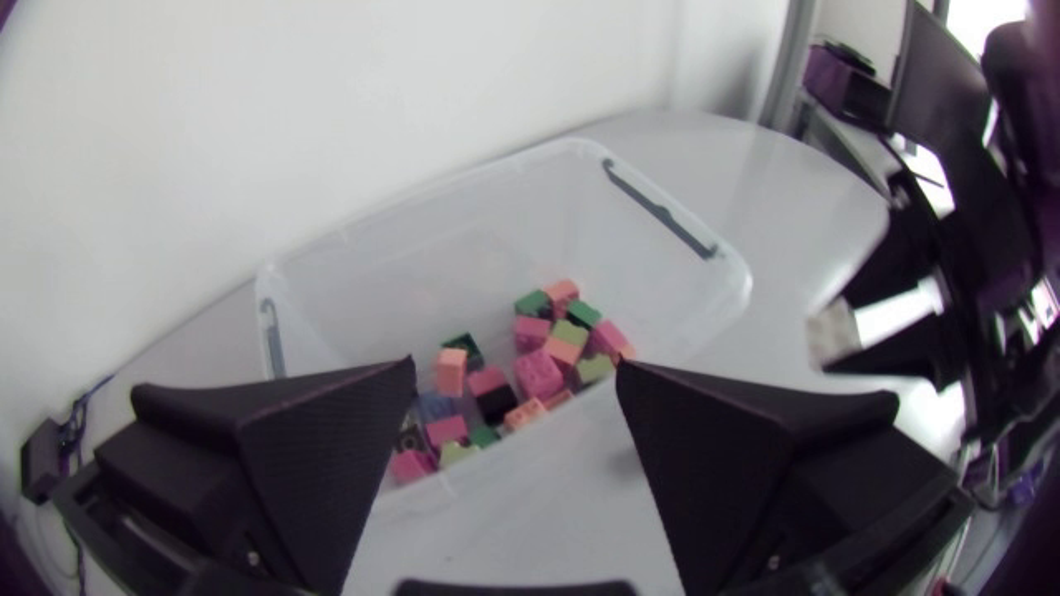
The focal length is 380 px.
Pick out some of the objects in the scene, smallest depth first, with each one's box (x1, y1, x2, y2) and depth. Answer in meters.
pink toy block: [389, 450, 436, 485]; 0.242 m
green toy block: [439, 440, 480, 469]; 0.249 m
green toy block: [469, 425, 500, 449]; 0.280 m
pink toy block: [505, 399, 547, 430]; 0.283 m
pink toy block: [426, 416, 467, 449]; 0.283 m
pink toy block: [513, 349, 565, 399]; 0.303 m
pink toy block: [436, 348, 467, 397]; 0.304 m
pink toy block: [467, 366, 507, 397]; 0.314 m
green toy block: [576, 354, 614, 386]; 0.315 m
pink toy block: [542, 338, 583, 372]; 0.327 m
pink toy block: [590, 321, 629, 359]; 0.334 m
green toy block: [550, 320, 590, 348]; 0.343 m
pink toy block: [515, 316, 552, 354]; 0.344 m
green toy block: [441, 333, 484, 371]; 0.355 m
green toy block: [566, 300, 601, 329]; 0.355 m
green toy block: [515, 290, 552, 318]; 0.367 m
pink toy block: [543, 280, 580, 320]; 0.375 m

